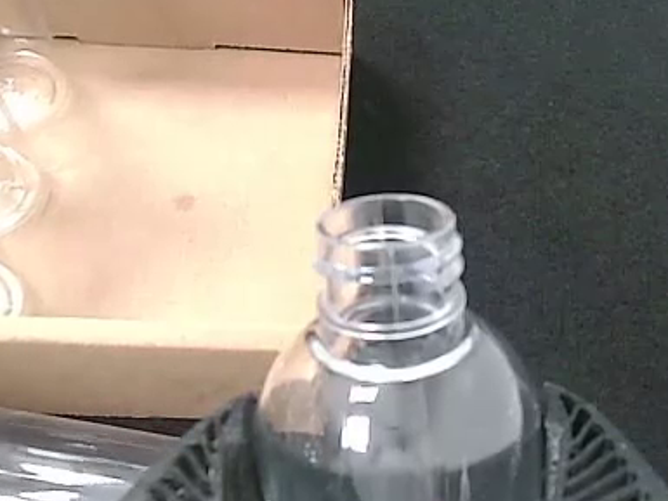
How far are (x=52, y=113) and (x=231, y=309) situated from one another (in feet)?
0.336

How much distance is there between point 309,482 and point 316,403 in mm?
11

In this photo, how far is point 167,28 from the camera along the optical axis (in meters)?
0.301

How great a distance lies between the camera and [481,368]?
0.107 m

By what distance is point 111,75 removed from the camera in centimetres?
29.9

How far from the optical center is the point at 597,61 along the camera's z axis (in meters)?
0.293

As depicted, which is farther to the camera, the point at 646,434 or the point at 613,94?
the point at 613,94

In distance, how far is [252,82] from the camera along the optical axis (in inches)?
11.55

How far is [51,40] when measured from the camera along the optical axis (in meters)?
0.306

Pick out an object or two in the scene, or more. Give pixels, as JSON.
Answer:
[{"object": "uncapped clear bottle", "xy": [391, 368]}]

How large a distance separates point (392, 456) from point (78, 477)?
11.3 cm

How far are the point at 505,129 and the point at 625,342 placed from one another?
0.089 m

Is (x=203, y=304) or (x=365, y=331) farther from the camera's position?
(x=203, y=304)

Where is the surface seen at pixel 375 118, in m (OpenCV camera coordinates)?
(0.015, -0.047, 0.284)

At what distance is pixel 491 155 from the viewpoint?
272mm

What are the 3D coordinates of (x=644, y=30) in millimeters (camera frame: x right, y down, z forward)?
(119, -84, 300)

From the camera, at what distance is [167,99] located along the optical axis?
0.292 meters
